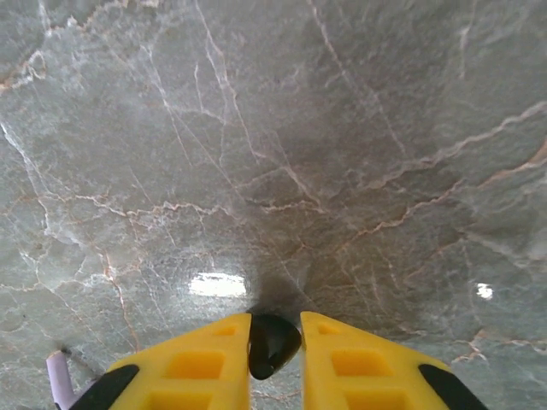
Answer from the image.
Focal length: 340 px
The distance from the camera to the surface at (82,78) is 84 millimeters.
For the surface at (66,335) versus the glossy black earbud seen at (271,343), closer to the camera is the glossy black earbud seen at (271,343).
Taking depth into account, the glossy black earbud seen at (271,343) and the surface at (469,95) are 76 millimeters apart.
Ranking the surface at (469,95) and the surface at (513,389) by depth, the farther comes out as the surface at (513,389).
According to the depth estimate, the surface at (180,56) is 76 millimeters from the camera.
